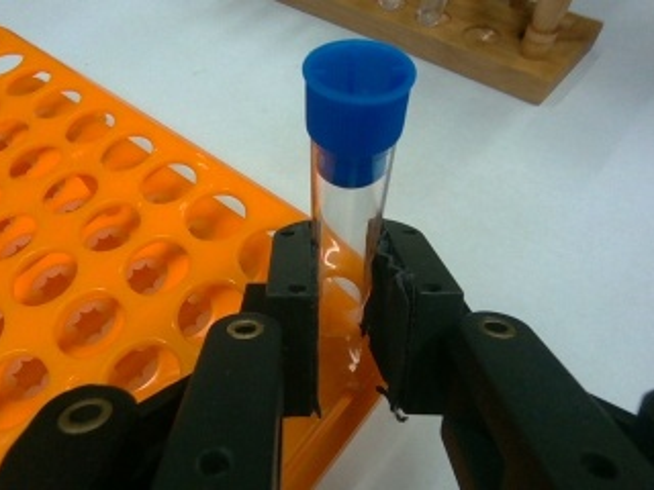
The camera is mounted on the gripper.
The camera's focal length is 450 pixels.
Which is the closer of the two, the orange plastic rack located at (23, 235) or point (340, 274)? Reply in plain English.
Should be point (340, 274).
If you measured from the camera, would the blue cap located at (354, 174) or point (70, 180) be closer? Reply in plain English.
The blue cap located at (354, 174) is closest.
Who is nearer to the camera, point (544, 68) or point (137, 21)? Reply in plain English.
Point (544, 68) is closest.
depth from camera for point (483, 186)
Reply in plain English.
That's 20.1 cm.
is point (5, 237) more distant from the lens than point (640, 123)
(Y/N)
N
how far between the blue cap located at (354, 174) and the orange plastic rack located at (23, 235)
Reply in plain English.
Straight line: 11.4 cm.
